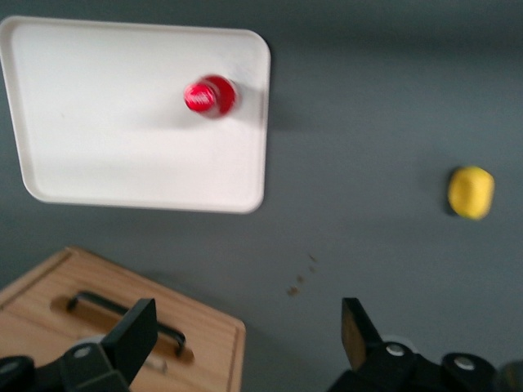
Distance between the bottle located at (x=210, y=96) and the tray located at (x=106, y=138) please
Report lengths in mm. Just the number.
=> 271
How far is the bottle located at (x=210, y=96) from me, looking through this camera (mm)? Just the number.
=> 295
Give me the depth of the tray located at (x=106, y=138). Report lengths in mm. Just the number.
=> 484
